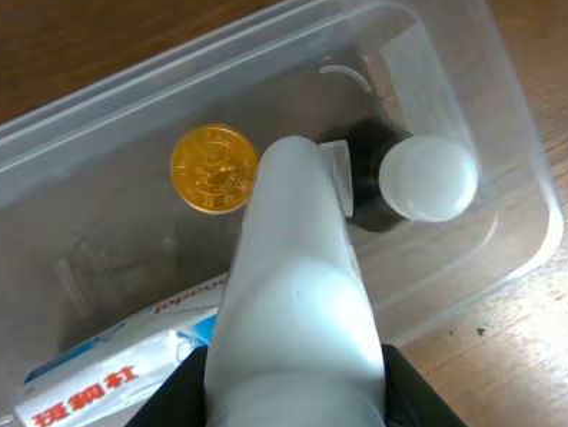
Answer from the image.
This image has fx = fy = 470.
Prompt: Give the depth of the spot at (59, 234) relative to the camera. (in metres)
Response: I'd say 0.255 m.

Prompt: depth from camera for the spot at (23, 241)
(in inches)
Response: 10.0 in or so.

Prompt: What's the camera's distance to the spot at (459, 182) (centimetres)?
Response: That's 15.9 cm.

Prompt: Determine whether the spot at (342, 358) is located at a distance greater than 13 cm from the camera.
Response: No

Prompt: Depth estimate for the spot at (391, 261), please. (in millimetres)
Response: Maybe 281 mm.

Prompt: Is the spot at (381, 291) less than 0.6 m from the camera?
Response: Yes

